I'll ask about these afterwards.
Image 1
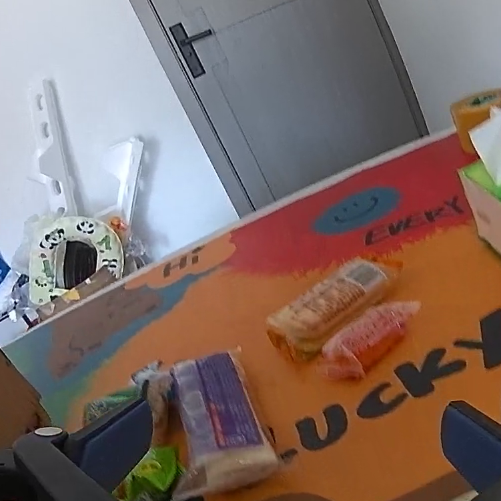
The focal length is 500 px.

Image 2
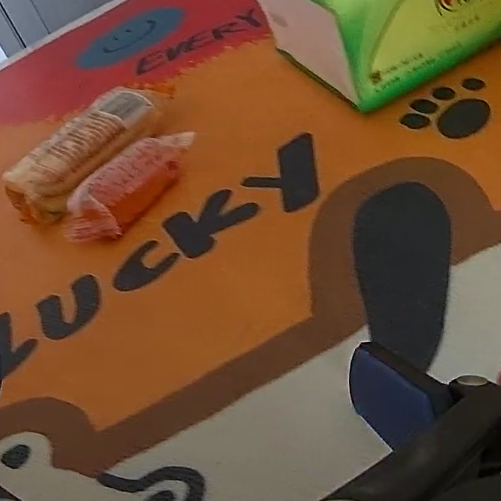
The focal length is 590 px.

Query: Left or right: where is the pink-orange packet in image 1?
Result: right
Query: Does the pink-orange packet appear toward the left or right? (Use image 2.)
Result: left
